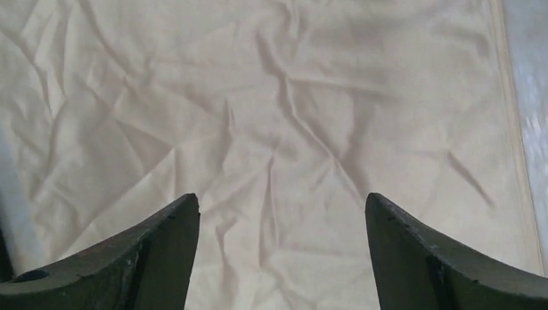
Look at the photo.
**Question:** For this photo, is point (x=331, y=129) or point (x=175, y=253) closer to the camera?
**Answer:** point (x=175, y=253)

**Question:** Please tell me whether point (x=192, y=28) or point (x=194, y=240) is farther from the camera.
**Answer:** point (x=192, y=28)

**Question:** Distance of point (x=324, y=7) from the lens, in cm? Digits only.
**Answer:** 26.8

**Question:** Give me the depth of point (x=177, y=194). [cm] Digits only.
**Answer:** 36.1

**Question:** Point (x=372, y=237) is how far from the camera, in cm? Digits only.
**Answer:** 13.6

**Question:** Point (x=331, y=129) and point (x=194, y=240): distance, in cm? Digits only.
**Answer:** 17.1

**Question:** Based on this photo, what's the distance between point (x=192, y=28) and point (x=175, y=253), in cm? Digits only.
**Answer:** 24.0

